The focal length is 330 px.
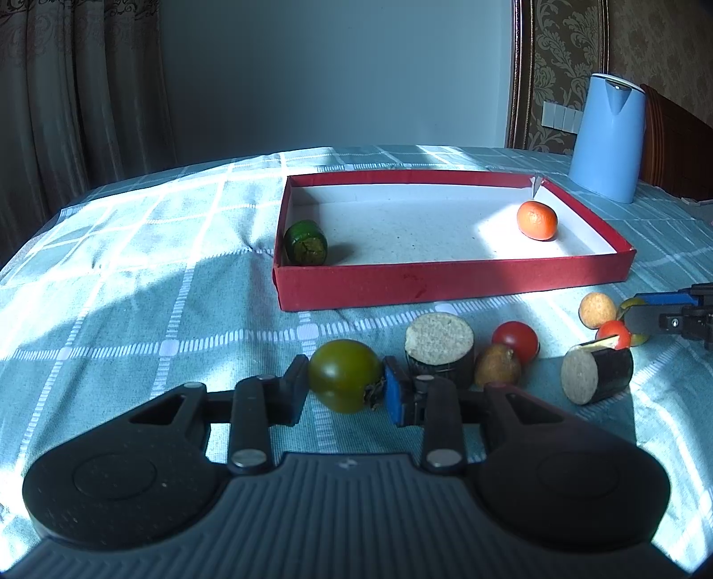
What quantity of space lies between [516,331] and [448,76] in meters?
1.07

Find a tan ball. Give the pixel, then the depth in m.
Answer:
(597, 309), 0.181 m

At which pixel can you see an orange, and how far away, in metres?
(537,220), 0.278 metres

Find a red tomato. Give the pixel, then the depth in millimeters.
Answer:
[515, 340], 162 millimeters

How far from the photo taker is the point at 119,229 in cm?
32.4

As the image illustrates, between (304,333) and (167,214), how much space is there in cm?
26.7

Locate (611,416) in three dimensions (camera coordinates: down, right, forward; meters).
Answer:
(0.075, 0.147, 0.130)

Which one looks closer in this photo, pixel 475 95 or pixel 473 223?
pixel 473 223

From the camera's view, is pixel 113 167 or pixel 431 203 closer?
pixel 431 203

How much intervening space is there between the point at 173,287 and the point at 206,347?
7.9 centimetres

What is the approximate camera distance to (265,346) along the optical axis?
7.29 inches

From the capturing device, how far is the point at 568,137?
2.935 ft

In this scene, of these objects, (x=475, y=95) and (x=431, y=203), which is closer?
(x=431, y=203)

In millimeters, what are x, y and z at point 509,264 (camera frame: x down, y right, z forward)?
(-12, 107, 202)

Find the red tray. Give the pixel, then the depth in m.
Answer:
[445, 285], 0.208 m

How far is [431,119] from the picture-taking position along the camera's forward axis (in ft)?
3.35

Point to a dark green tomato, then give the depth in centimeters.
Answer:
(345, 377), 13.2 centimeters

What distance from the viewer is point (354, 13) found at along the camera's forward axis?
2.690ft

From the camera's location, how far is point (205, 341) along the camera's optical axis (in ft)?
0.61

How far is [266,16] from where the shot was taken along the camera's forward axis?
0.82 meters

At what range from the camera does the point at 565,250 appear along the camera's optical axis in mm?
280

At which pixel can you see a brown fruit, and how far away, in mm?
(497, 365), 144 mm

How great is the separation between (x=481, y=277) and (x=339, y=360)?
0.12 meters
